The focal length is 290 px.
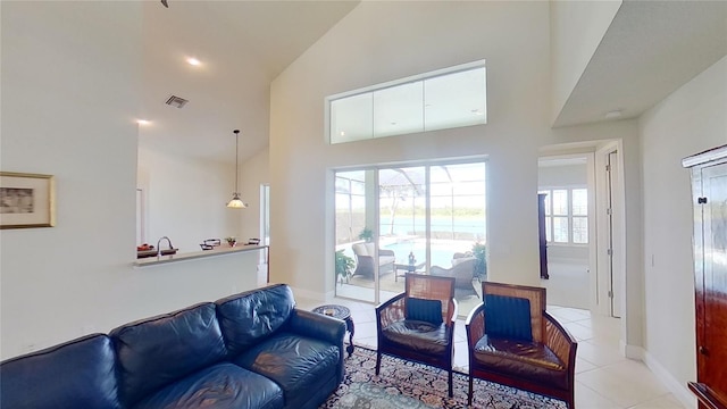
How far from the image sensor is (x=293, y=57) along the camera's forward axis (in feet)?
17.3

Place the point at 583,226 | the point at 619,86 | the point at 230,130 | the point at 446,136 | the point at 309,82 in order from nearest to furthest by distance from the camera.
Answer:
the point at 619,86 < the point at 446,136 < the point at 309,82 < the point at 230,130 < the point at 583,226

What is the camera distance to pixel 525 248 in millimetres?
3658

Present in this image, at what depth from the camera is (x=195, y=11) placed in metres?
3.90

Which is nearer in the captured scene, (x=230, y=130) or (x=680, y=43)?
(x=680, y=43)

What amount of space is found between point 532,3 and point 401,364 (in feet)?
14.8

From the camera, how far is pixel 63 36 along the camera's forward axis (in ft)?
8.28

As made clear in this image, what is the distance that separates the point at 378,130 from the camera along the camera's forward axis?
15.7 feet

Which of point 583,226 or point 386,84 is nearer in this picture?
point 386,84

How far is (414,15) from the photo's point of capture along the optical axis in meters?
4.35

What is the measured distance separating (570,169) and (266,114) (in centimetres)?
845

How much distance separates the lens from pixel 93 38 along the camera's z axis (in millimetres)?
2701

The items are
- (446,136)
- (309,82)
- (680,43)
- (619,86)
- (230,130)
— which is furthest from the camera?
(230,130)

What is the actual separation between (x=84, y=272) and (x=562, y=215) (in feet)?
33.5

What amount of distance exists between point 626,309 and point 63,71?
5982 millimetres

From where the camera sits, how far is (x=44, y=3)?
7.98 ft

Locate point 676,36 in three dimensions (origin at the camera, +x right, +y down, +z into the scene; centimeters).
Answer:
(175, -94, 161)

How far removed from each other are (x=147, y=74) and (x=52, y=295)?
377 centimetres

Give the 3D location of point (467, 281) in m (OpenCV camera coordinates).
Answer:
(1.56, 1.15, 4.31)

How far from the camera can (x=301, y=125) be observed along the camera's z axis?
525 centimetres

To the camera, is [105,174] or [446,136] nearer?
[105,174]

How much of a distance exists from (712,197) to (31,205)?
4372mm

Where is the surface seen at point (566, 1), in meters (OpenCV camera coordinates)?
(1.96, -1.96, 2.78)
